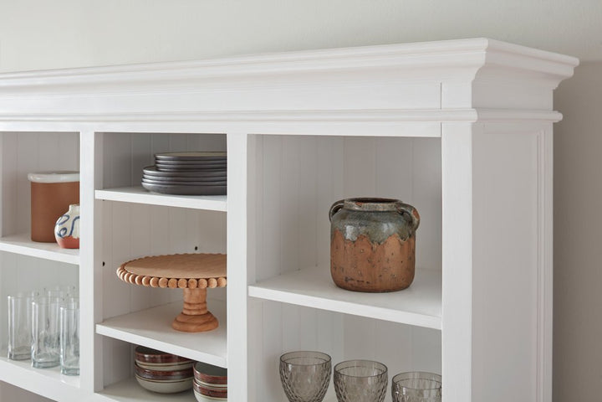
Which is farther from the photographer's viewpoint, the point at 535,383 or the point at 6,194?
the point at 6,194

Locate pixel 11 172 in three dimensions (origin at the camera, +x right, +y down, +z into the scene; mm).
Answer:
(-774, -77, 1892)

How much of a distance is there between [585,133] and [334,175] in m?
0.51

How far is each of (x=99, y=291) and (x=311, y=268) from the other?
50cm

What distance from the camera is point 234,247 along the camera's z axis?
1.34 metres

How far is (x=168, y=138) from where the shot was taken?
1.83 metres

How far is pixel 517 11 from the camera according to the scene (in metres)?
1.40

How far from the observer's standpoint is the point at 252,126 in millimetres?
1284

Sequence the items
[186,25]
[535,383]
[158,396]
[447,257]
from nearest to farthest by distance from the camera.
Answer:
[447,257] → [535,383] → [158,396] → [186,25]

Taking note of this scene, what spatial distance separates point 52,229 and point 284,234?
0.73 m

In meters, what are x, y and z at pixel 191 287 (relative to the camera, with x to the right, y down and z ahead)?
(-0.23, 0.18, 1.47)

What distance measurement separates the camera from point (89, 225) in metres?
1.58

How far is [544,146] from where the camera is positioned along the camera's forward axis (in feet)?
4.11

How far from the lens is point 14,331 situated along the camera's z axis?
184 cm

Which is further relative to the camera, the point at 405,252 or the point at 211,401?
the point at 211,401

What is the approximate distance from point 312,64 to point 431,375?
641 mm

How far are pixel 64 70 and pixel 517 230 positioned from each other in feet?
3.16

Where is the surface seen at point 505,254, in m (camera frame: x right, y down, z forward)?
(0.34, 0.09, 1.17)

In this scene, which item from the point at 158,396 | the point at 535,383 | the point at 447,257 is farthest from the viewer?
the point at 158,396

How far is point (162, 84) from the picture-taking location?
1.36 meters

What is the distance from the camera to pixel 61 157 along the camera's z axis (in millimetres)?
2039

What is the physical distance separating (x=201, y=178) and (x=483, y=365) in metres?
0.68
